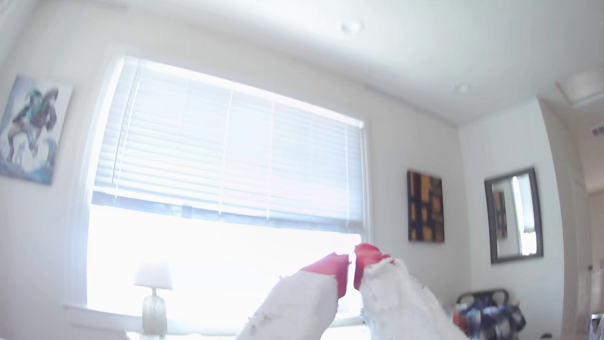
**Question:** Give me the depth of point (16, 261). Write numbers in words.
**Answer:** One hundred forty-eight centimetres

